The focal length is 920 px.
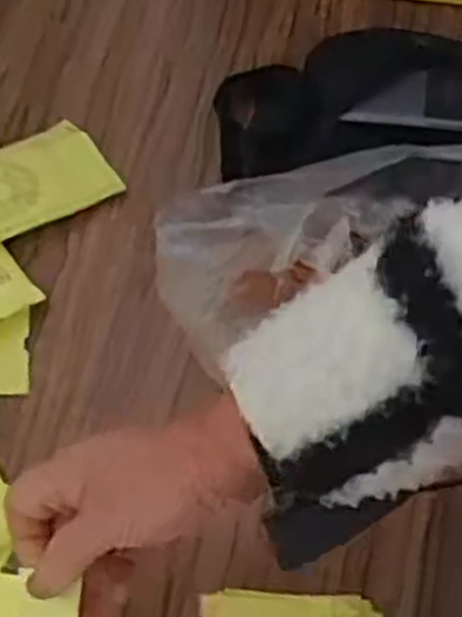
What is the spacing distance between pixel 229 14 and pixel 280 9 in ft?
0.142

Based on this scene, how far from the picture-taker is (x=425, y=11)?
746 mm

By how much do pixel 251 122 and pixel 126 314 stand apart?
0.167m

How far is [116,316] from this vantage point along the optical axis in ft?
2.189

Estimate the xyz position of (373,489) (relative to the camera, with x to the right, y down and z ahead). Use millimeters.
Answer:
(63, 81, 406)

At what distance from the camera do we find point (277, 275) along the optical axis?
51.3 cm

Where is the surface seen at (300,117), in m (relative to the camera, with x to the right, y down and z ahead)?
(0.051, -0.138, 0.666)

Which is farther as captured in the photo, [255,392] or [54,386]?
[54,386]

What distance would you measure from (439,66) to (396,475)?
1.300ft

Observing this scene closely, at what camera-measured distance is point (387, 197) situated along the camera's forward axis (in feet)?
1.955

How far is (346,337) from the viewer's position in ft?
1.281

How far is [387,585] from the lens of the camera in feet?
1.880

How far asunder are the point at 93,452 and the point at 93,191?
310 mm

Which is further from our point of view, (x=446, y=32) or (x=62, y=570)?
(x=446, y=32)

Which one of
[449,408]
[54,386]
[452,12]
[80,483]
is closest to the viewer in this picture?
[449,408]

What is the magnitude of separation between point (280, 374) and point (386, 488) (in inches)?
2.79

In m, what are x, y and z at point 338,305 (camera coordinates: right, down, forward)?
(0.047, -0.001, 0.401)

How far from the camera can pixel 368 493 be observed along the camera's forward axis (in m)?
0.408

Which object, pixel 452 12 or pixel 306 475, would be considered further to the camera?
pixel 452 12

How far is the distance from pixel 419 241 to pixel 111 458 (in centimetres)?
17.3

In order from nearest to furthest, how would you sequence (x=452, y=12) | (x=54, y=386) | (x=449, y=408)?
(x=449, y=408), (x=54, y=386), (x=452, y=12)

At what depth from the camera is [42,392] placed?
2.135 ft

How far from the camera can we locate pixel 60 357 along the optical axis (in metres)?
0.659
